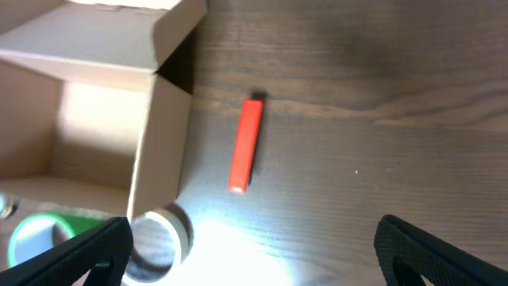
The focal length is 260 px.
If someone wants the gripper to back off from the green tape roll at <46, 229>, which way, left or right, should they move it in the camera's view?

right

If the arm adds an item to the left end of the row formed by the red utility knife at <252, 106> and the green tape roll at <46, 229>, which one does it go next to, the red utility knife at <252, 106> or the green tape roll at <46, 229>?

the green tape roll

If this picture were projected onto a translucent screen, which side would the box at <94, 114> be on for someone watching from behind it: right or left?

right

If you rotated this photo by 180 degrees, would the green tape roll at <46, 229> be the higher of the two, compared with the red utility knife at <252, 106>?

yes

